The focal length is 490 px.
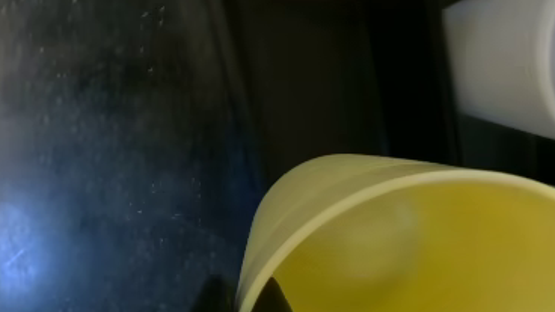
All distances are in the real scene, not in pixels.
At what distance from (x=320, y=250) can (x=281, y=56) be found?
0.352 feet

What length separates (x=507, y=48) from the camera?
190 mm

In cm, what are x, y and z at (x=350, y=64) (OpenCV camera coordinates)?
(3.4, -4.4, 24.3)

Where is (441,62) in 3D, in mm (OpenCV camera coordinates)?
(68, -39, 216)

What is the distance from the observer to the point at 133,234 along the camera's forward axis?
0.217 m

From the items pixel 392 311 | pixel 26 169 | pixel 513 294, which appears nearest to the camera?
pixel 513 294

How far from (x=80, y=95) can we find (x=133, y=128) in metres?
0.027

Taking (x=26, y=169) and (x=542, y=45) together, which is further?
(x=26, y=169)

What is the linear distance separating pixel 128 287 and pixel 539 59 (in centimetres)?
18.6

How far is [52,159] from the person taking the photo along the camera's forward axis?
0.655 ft

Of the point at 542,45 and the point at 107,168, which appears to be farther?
the point at 107,168

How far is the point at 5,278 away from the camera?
198 mm

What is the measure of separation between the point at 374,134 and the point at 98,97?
0.135 metres

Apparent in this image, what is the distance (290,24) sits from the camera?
0.230m

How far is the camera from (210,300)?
8.5cm

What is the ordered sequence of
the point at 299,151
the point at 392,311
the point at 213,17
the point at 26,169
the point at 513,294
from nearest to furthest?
the point at 513,294 → the point at 392,311 → the point at 26,169 → the point at 213,17 → the point at 299,151

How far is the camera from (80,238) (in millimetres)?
208

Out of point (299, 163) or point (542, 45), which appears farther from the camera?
point (299, 163)

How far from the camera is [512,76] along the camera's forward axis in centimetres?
18.7

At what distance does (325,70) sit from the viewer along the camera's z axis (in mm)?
239

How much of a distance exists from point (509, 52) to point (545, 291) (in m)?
0.100

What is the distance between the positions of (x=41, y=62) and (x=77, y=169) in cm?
4.8

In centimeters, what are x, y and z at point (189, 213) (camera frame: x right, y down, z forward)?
(-4.2, 2.7, 22.5)
